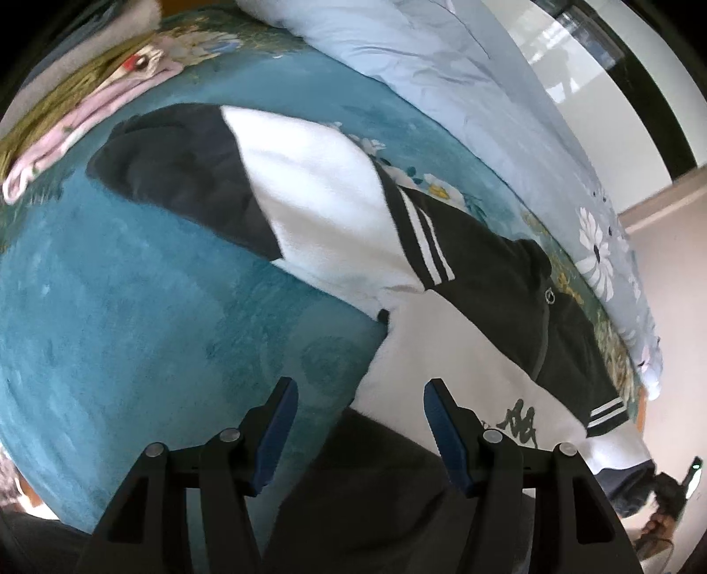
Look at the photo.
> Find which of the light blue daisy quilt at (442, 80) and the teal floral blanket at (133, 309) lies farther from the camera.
light blue daisy quilt
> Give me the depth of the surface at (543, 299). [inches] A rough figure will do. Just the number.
12
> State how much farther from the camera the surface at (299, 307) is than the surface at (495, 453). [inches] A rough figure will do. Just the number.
5
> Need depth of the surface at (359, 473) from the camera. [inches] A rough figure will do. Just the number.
7
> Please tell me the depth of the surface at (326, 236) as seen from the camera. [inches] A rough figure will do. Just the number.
8
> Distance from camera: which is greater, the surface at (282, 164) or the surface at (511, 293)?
surface at (511, 293)
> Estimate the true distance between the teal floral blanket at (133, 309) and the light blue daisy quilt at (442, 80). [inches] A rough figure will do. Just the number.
22
